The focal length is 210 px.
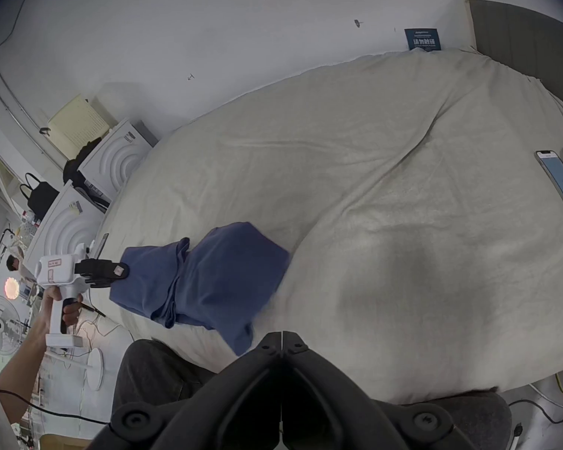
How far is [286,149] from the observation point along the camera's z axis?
437mm

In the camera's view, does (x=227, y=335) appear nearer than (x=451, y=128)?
Yes

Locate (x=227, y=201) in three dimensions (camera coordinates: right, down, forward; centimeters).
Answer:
(-10.9, -4.9, 42.0)

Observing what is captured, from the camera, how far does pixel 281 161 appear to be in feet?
1.371

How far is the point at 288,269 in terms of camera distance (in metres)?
0.269

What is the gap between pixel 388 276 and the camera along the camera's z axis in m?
0.210

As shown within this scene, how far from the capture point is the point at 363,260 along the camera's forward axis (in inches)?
9.17

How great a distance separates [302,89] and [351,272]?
70.0 centimetres

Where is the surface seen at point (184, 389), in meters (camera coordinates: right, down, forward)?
(-0.182, 0.298, 0.282)

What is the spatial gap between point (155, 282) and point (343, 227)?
1.023 feet

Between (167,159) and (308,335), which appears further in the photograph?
(167,159)

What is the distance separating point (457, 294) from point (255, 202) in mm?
334

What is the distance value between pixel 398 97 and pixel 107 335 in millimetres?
2268

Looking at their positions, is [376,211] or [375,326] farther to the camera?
[376,211]

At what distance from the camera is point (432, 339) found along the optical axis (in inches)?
6.03

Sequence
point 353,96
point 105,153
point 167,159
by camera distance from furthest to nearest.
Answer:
point 105,153 > point 167,159 > point 353,96

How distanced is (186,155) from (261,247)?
645 mm

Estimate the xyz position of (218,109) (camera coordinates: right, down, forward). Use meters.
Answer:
(-0.349, -0.647, 1.041)

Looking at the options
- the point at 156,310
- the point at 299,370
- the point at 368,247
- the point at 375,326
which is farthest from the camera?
the point at 156,310

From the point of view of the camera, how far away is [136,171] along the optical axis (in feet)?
3.689

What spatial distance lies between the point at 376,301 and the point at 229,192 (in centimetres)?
34.7

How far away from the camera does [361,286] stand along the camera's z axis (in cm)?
21.8

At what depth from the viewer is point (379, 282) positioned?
0.211 metres
